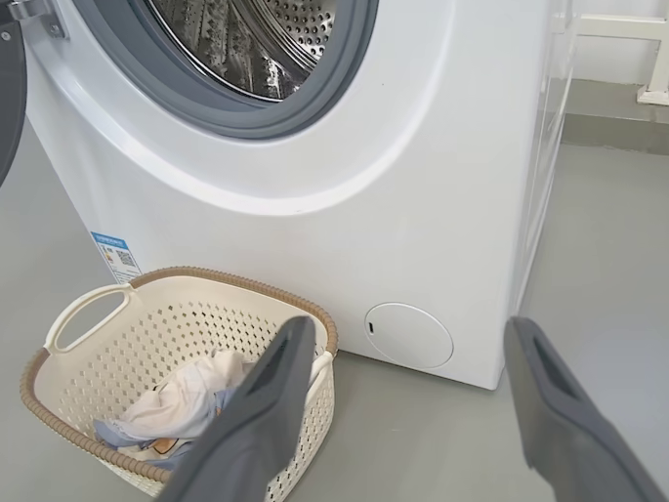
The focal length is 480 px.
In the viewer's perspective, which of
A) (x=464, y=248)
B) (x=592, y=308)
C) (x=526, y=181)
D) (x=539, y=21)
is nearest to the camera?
(x=539, y=21)

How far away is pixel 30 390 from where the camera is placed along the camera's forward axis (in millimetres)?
475

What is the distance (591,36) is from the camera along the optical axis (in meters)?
0.97

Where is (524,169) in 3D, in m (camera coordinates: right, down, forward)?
(0.143, -0.061, 0.355)

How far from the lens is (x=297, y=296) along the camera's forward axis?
0.58m

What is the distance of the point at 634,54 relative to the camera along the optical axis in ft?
3.31

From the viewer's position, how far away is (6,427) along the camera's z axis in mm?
615

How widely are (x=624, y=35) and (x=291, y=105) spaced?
34.41 inches

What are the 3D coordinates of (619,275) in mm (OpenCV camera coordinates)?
(421, 37, 681)

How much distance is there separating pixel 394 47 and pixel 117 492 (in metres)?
0.51

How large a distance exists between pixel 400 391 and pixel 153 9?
1.620ft

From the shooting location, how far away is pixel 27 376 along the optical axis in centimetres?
48.5

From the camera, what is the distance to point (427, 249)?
1.463 feet

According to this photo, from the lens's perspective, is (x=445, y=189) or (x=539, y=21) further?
(x=445, y=189)

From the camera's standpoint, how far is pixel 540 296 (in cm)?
66.5

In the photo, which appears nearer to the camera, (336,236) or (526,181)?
(526,181)

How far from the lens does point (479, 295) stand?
0.45 metres

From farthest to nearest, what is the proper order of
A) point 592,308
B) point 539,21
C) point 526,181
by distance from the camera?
point 592,308, point 526,181, point 539,21

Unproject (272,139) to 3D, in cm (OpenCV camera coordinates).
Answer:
(-5.9, -10.8, 48.4)

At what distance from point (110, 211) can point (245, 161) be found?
0.773 feet

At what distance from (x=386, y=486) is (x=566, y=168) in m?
0.75

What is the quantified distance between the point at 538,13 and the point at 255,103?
11.28 inches
